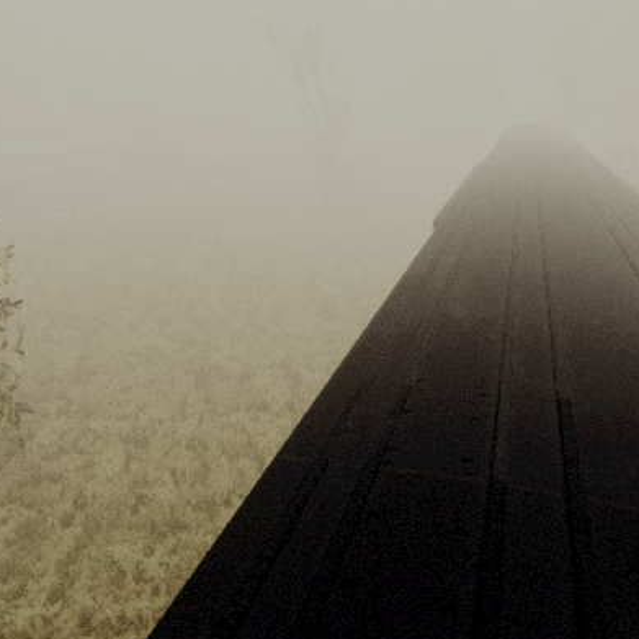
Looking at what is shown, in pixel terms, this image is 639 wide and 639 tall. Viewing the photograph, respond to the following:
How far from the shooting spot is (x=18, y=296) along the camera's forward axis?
16.2 metres

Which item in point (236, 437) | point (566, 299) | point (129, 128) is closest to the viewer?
point (566, 299)

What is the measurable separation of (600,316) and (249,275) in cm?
1531

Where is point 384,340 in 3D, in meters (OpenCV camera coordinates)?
(0.46, 0.14, 3.60)

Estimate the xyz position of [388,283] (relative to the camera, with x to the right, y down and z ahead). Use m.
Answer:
(2.49, -1.32, 18.65)

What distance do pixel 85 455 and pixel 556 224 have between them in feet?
31.2

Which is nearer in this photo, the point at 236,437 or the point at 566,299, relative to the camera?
the point at 566,299

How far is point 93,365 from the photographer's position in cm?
1278

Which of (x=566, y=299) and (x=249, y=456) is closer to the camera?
(x=566, y=299)

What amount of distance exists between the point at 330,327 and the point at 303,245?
25.9 ft

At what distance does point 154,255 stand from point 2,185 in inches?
570

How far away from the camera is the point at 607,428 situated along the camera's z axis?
2474mm

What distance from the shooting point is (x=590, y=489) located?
2.10 metres

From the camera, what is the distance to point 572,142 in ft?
69.3

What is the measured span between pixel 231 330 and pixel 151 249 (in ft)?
24.8

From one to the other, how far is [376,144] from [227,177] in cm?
2976

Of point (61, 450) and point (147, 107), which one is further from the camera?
point (147, 107)

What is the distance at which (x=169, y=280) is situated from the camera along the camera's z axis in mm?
18592

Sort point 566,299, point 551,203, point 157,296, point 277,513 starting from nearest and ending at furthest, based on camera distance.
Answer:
point 277,513 → point 566,299 → point 551,203 → point 157,296
